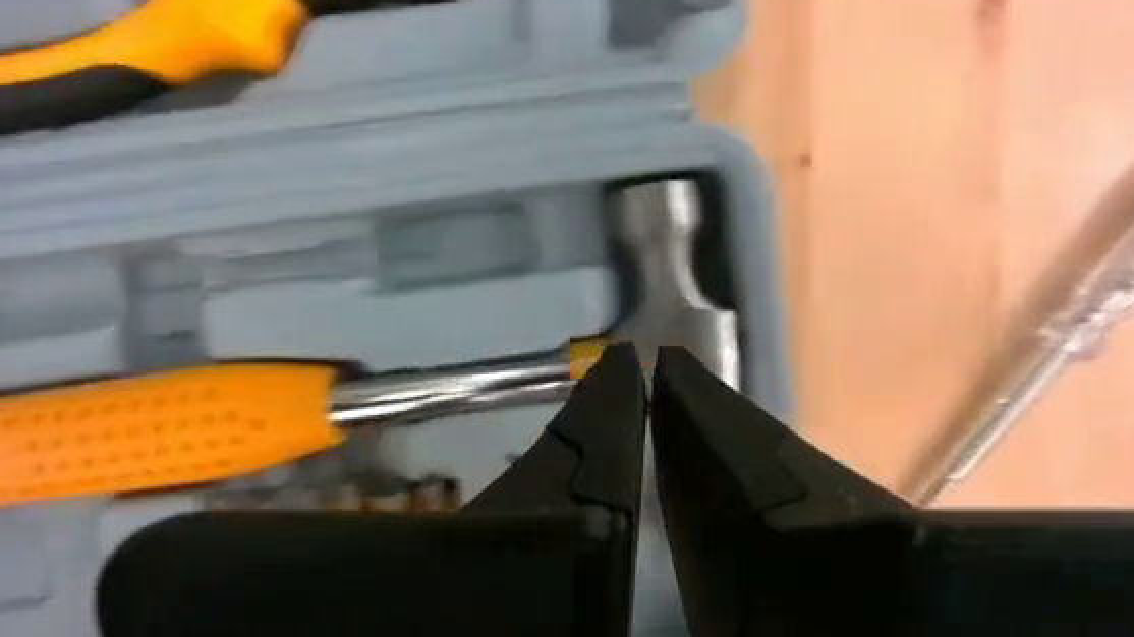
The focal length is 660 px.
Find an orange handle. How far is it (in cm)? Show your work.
Position in the image: (202, 424)
Opposite edges: (134, 376), (150, 487)
Size in pixels = sqrt((150 - 134)^2 + (487 - 376)^2) = 112 px
Real size: about 2.1 cm
Distance = focal length * real size / size in pixels = 660 * 2.1 / 112 = 12.4 cm
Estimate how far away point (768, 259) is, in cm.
12.8
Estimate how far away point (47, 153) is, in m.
0.119
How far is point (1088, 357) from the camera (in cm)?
15.7
